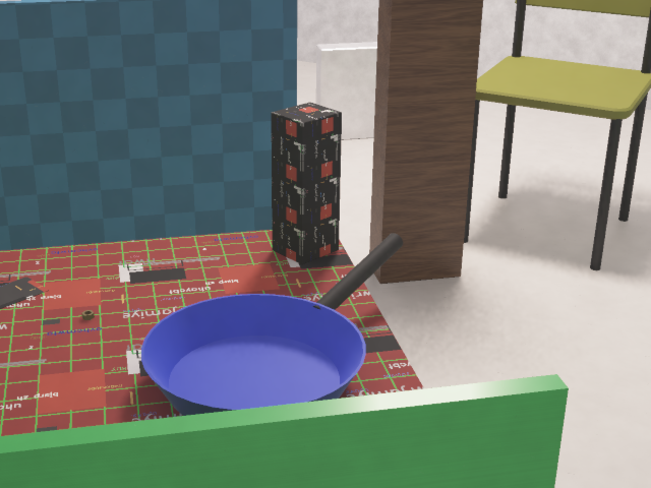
**Question:** Camera distance of point (434, 165)? Roughly is fine. Say it as you would aloud.
**Answer:** Two hundred fifty-five centimetres

**Question:** Can you tell how far the box at (305, 181) is from the camera? Roughly is fine. Say it as you would aloud.
**Answer:** One hundred thirty centimetres

**Question:** Given point (26, 327) and point (597, 245), return the one closer to the camera.
**Answer:** Point (26, 327)

**Question:** Tell me how far into the scene the card at (7, 294) sits, measured from the camera. Roughly is fine. Say it as you would aloud.
**Answer:** One hundred twenty-six centimetres

**Question:** What's the camera's distance to the pan at (260, 347)? Roughly is fine. Say it as you would aloud.
**Answer:** One hundred fifteen centimetres

**Question:** Where along the depth axis is point (9, 45), counting from the camera? Roughly is fine. Say it as you would aloud.
**Answer:** One hundred fifty-seven centimetres

**Question:** Point (399, 105) vs point (341, 345), which is nearer the lens?
**Answer:** Point (341, 345)

